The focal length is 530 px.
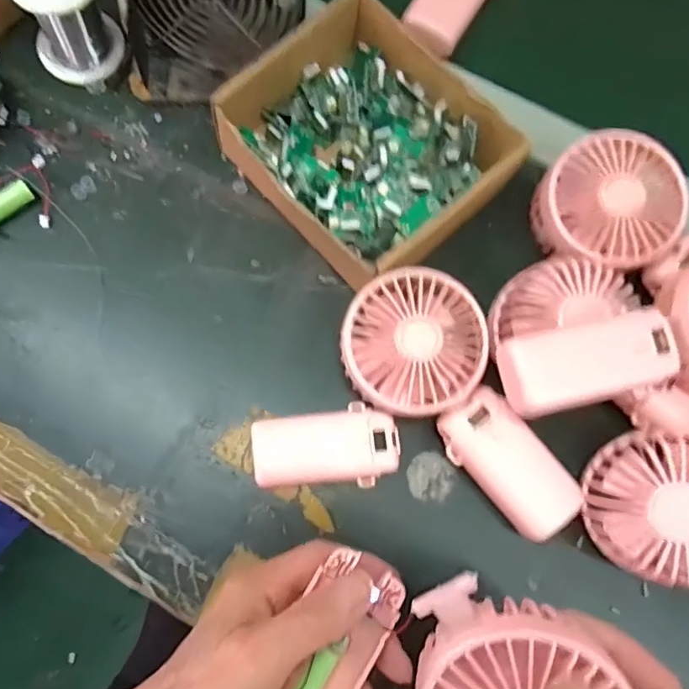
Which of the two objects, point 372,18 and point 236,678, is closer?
point 236,678

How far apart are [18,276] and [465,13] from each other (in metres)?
0.386

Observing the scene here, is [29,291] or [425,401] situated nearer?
[425,401]

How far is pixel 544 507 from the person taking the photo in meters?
0.334

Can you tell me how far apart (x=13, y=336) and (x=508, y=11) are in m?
0.737

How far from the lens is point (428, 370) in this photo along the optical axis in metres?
0.334

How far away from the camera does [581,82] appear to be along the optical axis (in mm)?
801

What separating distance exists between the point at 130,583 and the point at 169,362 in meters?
0.151

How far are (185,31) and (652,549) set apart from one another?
45.0 cm

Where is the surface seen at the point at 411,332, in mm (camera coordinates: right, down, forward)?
(39, -6, 335)

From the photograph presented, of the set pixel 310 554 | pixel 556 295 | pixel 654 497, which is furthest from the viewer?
pixel 556 295

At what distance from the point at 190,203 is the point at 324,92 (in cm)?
12.5

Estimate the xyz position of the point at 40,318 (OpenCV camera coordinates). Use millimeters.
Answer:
(-218, -18, 362)

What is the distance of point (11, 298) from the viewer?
36.1 centimetres

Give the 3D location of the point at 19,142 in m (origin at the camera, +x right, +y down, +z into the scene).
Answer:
(-0.251, -0.155, 0.401)

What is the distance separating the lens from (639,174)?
0.380 m

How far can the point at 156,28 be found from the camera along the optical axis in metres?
0.388

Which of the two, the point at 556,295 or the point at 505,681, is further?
the point at 556,295

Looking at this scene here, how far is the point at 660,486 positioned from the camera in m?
0.319

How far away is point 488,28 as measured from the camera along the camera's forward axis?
78.0cm

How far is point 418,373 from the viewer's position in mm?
332

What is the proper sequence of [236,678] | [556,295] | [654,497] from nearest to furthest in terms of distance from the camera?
[236,678], [654,497], [556,295]

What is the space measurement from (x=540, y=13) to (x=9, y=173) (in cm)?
69.5
